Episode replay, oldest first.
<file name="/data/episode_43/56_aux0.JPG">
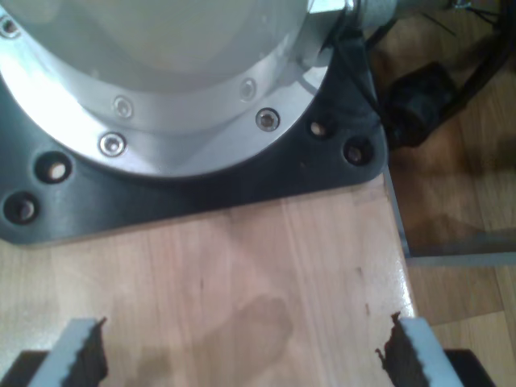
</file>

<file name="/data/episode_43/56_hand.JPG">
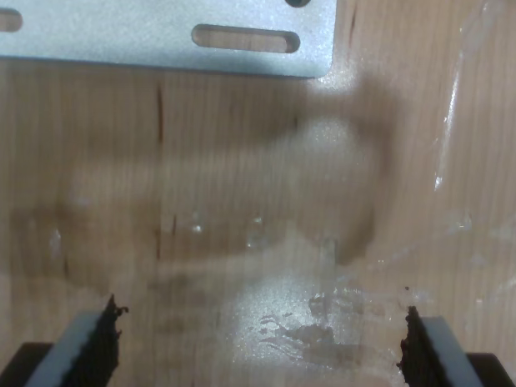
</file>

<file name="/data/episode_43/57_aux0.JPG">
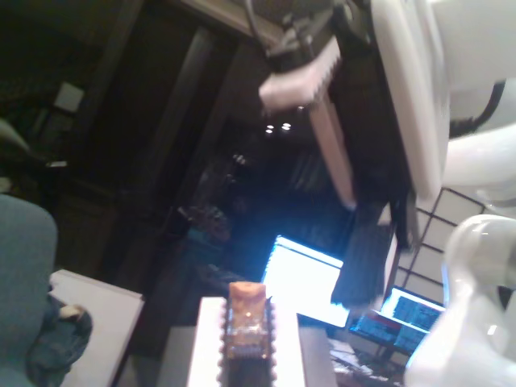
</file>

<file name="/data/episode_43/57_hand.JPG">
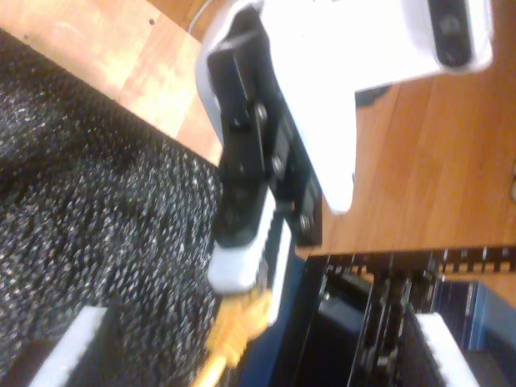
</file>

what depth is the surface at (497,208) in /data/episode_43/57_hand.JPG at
116.4 inches

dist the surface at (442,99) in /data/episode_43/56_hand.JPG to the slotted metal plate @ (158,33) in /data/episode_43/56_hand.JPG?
3.6 inches

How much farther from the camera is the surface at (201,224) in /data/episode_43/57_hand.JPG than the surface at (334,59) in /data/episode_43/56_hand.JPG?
16.7 inches

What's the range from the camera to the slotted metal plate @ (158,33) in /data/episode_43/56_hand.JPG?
5.6 inches

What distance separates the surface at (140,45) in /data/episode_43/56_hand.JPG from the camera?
5.5 inches

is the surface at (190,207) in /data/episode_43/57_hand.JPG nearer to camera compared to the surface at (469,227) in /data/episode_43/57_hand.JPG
yes

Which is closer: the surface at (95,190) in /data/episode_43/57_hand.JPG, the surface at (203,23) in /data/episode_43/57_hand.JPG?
the surface at (95,190) in /data/episode_43/57_hand.JPG

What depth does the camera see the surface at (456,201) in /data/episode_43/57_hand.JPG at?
106.3 inches

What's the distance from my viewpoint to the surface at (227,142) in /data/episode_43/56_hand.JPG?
6.1 inches

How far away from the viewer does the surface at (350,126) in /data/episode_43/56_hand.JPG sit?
6.3 inches

